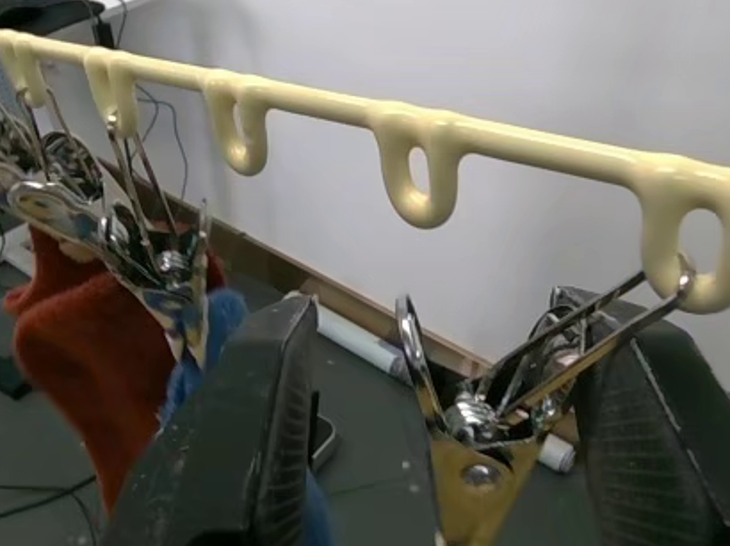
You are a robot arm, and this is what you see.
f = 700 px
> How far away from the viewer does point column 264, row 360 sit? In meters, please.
It's 0.079 m away.
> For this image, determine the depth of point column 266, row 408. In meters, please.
0.072 m or so.
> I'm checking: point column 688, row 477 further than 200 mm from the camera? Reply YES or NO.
NO
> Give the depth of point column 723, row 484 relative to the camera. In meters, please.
Depth: 0.062 m.
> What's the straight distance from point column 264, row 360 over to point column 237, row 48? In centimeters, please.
That's roughly 124.5 cm.
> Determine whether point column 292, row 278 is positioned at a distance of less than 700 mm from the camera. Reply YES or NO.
NO
